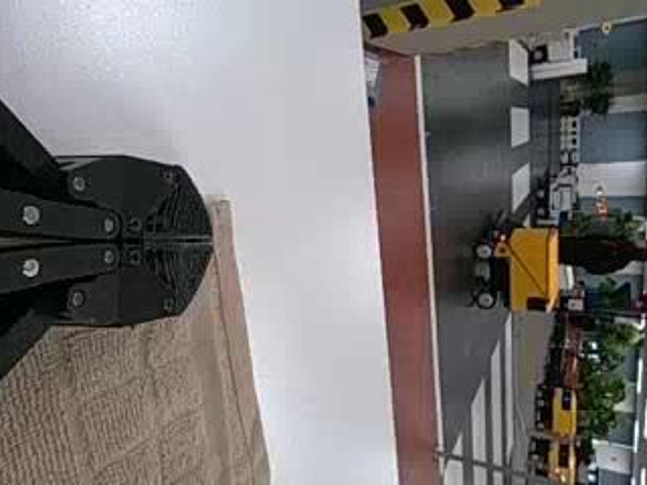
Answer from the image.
the yellow box located at (534, 269) camera range: 3.88 m
distance from the yellow box located at (534, 269) to the surface at (504, 350): 2.24 m
lens-to-surface at (431, 298) distance: 3.12 m
depth reading for the surface at (413, 294): 2.79 m
